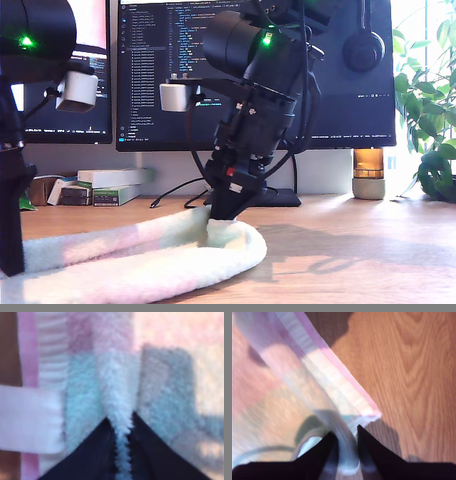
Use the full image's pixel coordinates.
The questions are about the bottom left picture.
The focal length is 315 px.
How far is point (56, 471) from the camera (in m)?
0.086
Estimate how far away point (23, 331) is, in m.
0.146
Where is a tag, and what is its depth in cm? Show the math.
Pixel: (12, 414)
Opposite edges: (9, 450), (17, 386)
Size in the image = √((17 − 9)² + (450 − 386)²) = 64 px
Physical size ≈ 3.1 cm
Depth = focal length × physical size / size in the image = 315 × 3.1 / 64 = 15.3 cm
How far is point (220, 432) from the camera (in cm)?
15.5
